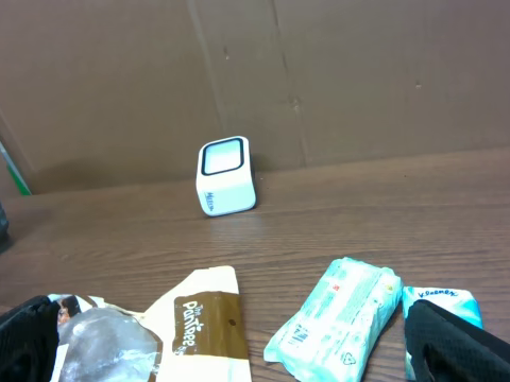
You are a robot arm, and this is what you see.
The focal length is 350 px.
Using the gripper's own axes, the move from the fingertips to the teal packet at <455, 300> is 16.2 centimetres right, 11.4 centimetres down and 13.0 centimetres forward.
